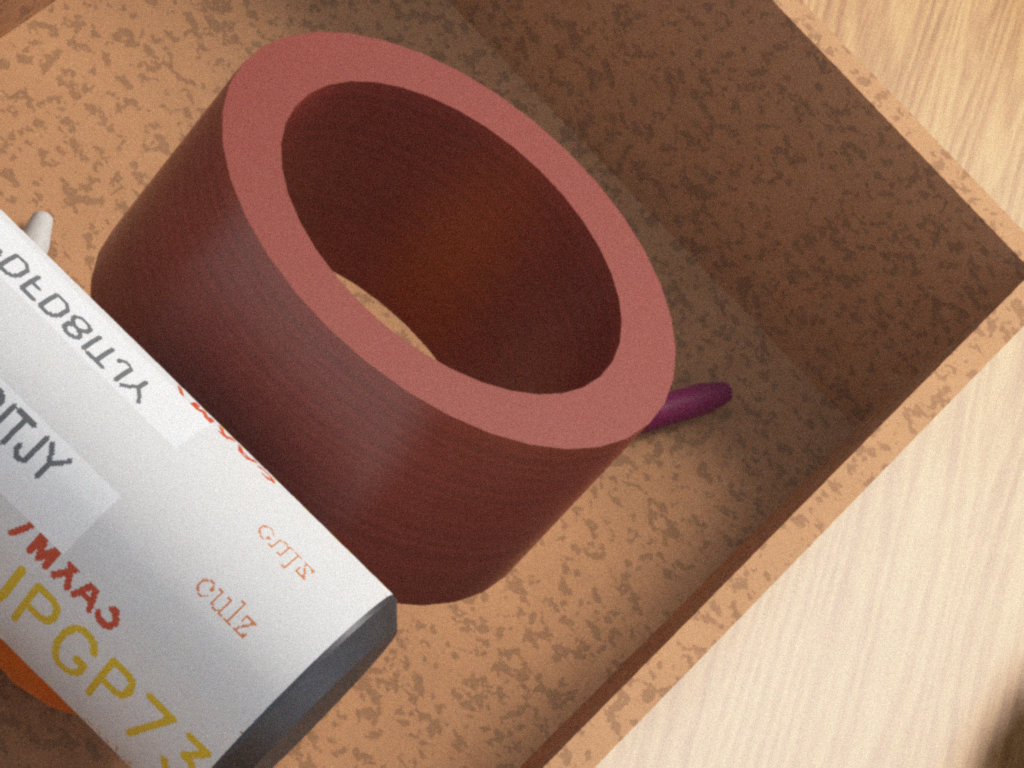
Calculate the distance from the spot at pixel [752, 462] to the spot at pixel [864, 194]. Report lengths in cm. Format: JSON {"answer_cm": 6.6}
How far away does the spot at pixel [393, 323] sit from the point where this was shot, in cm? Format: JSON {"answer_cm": 83.8}
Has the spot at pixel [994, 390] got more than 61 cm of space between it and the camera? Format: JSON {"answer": true}
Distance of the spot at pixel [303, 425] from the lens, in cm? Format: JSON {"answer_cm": 69.6}
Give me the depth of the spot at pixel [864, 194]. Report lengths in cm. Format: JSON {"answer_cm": 84.8}
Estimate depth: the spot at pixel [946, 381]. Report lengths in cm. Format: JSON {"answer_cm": 80.4}
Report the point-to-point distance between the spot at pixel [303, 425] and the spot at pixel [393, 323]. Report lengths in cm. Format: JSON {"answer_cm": 14.4}
